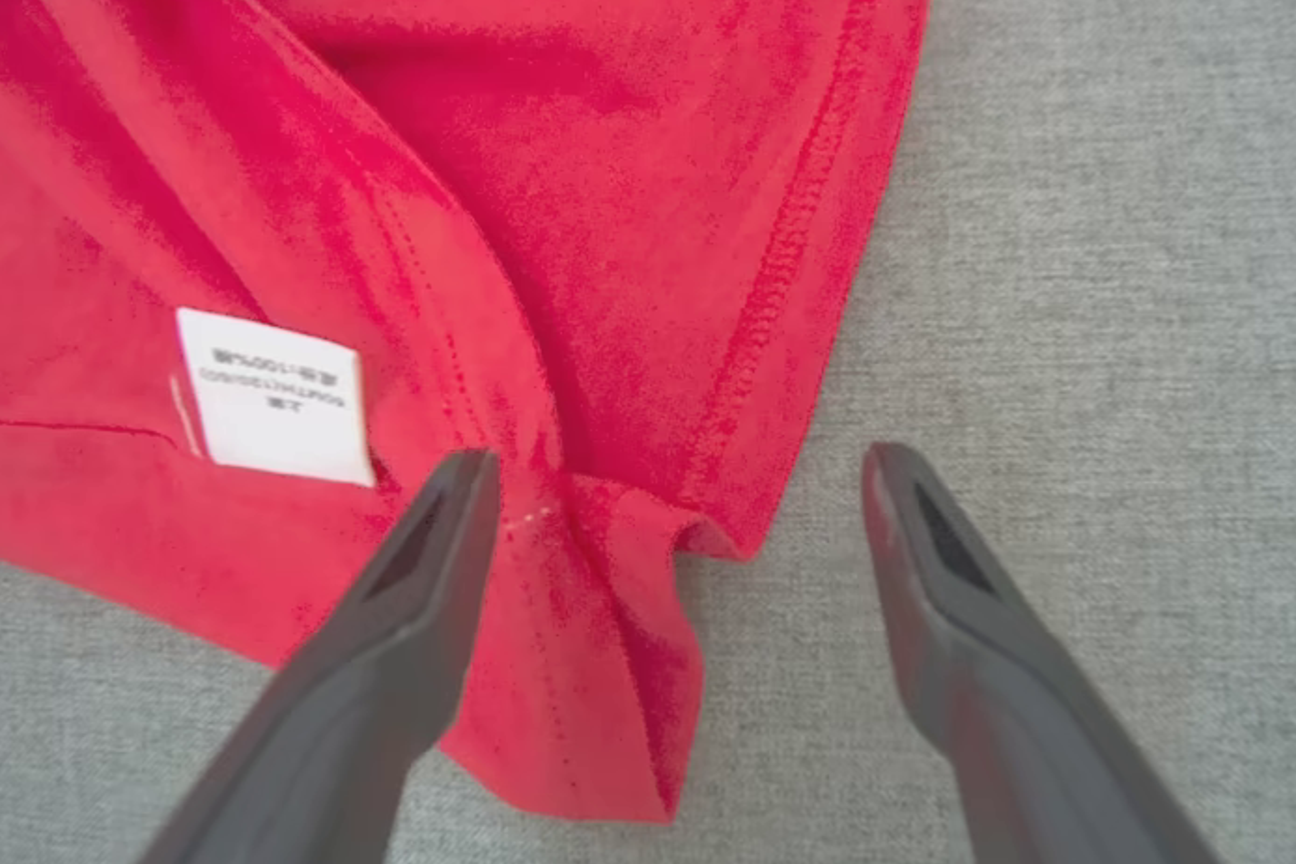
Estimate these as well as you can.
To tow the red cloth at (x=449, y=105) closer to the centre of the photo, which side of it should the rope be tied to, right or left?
right

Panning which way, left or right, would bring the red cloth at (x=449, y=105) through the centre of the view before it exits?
left

